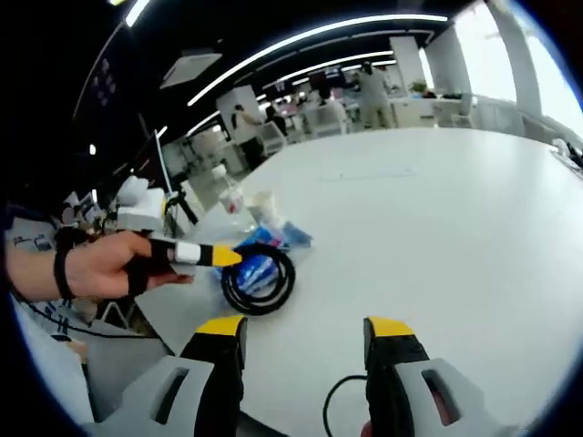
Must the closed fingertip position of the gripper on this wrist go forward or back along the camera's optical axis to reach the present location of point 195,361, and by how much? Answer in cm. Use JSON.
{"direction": "back", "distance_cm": 7.2}

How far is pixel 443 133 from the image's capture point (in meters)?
0.65

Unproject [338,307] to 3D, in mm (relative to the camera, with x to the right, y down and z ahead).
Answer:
(51, 109, 243)

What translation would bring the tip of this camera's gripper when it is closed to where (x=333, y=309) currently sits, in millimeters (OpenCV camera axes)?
(34, 57, 114)

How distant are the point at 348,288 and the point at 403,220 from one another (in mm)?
173

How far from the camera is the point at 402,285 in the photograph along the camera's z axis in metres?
0.23

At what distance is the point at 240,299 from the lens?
250 mm

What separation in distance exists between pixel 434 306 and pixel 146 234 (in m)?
0.37

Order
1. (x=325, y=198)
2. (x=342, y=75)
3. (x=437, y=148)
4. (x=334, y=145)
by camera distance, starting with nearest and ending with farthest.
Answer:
1. (x=325, y=198)
2. (x=437, y=148)
3. (x=334, y=145)
4. (x=342, y=75)

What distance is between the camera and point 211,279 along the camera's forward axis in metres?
0.38

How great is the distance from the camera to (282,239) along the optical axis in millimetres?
376

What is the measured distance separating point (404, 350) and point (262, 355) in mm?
216

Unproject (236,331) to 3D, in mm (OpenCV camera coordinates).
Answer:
(-34, 55, 86)

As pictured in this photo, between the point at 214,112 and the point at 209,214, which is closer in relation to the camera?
the point at 209,214

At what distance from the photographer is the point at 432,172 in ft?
1.38

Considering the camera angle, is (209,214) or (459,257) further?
(209,214)

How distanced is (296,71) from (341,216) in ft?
18.08

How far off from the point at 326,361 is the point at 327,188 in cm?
43.6

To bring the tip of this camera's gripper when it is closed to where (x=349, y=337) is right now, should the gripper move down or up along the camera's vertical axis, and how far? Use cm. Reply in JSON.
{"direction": "down", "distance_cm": 8.0}

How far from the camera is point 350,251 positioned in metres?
0.32

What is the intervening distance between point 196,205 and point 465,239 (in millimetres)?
2176

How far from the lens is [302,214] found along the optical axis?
45.9 cm

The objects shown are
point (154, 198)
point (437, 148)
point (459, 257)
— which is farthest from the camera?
point (437, 148)

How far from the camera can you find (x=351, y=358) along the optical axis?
180 millimetres

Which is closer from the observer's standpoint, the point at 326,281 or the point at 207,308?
the point at 326,281

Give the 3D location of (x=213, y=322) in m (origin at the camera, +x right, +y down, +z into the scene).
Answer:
(-0.049, 0.054, 0.092)

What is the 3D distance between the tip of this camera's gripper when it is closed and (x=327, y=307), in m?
0.14
